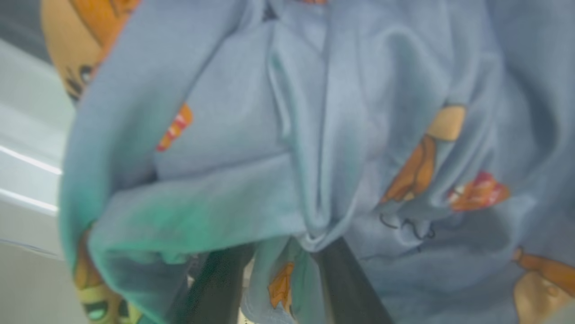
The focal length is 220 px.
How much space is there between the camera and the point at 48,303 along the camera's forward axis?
9.73 inches
